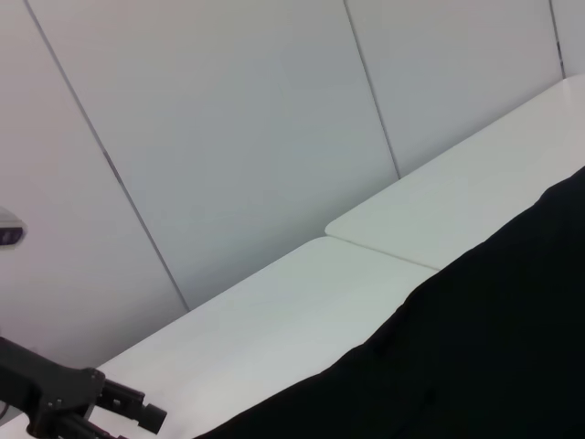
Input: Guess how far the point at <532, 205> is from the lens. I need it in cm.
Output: 64.1 cm
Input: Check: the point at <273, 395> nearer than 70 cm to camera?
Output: Yes
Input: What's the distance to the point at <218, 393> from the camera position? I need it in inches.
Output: 21.1 in
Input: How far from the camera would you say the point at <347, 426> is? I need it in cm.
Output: 42.1 cm
